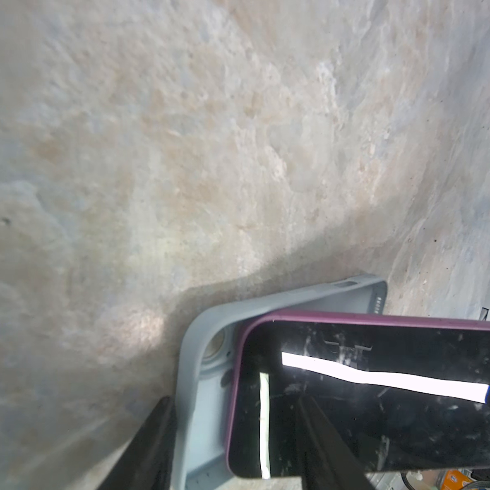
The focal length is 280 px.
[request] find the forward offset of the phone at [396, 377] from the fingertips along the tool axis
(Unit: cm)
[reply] 2.2 cm
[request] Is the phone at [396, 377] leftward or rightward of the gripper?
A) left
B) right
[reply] B
